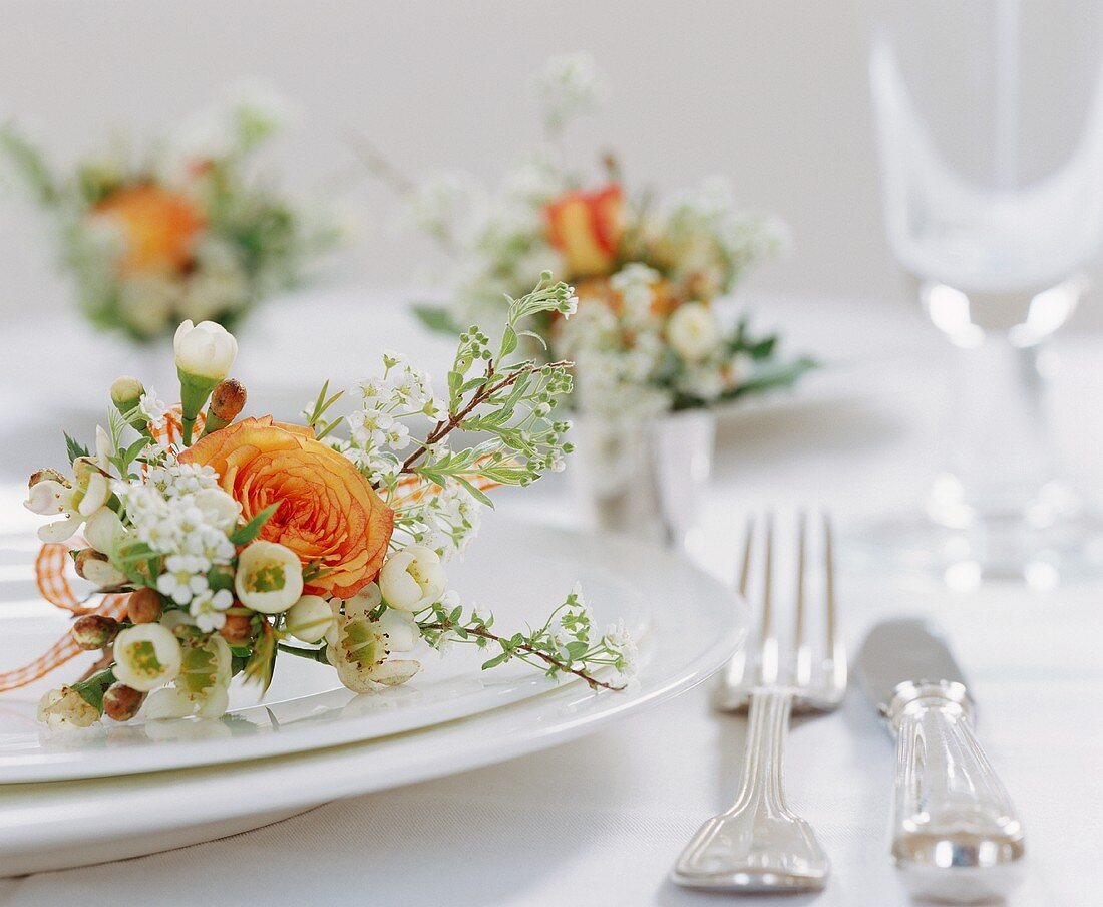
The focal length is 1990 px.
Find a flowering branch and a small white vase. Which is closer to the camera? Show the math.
Flowering branch: pixel (540, 642), depth: about 38.3 cm
Small white vase: pixel (644, 475), depth: about 57.7 cm
Depths: 38.3 < 57.7
Closer: flowering branch
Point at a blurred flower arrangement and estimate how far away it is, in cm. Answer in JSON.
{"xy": [608, 266], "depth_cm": 58.0}
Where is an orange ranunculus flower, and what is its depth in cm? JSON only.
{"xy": [304, 498], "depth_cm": 37.6}
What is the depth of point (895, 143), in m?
0.572
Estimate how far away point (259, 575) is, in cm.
36.3
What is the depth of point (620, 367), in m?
0.544
